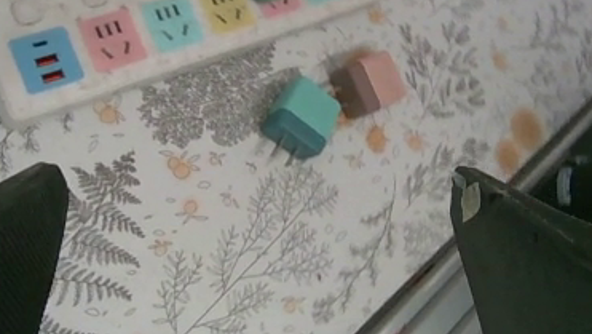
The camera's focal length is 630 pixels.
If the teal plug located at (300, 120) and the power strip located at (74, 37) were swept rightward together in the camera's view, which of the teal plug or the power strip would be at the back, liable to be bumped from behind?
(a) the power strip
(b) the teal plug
(a) the power strip
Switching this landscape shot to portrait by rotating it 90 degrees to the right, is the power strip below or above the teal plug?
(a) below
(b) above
(b) above
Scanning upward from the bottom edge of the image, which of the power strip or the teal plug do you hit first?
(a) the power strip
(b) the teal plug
(b) the teal plug
